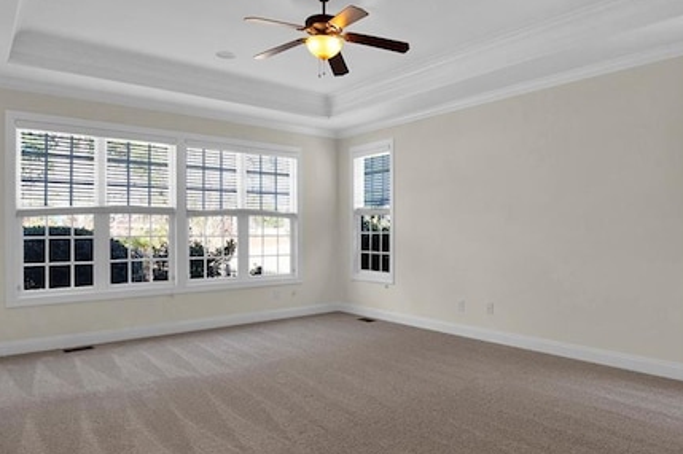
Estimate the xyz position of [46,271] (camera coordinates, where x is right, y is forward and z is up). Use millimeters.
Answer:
(-3079, 5710, -476)

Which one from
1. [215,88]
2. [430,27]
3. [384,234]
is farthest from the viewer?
[384,234]

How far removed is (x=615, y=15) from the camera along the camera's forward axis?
3.97 metres

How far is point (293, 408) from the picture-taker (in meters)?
3.69

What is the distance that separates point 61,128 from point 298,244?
321 centimetres

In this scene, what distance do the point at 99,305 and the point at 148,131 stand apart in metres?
2.04

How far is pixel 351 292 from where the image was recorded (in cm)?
777

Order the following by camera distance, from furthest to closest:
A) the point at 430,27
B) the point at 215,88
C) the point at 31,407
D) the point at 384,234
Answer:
the point at 384,234 → the point at 215,88 → the point at 430,27 → the point at 31,407

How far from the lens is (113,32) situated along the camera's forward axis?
4812 millimetres

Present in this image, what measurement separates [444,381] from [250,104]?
397cm

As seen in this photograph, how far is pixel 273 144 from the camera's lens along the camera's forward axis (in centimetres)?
727

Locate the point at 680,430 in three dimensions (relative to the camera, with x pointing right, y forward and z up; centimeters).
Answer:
(214, 310, -128)

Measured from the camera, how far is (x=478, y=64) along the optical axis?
5047 millimetres

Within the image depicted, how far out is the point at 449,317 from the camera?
20.3 feet

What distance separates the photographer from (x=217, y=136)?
6780mm

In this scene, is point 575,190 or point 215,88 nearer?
point 575,190

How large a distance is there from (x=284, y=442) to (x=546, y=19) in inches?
152

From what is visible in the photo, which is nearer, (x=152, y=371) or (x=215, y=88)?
(x=152, y=371)

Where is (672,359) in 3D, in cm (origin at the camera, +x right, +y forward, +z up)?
(280, 419, -112)

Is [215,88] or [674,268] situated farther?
[215,88]

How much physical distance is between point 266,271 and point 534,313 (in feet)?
12.1

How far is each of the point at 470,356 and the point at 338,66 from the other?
3013 millimetres

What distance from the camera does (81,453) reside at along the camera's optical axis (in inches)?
120
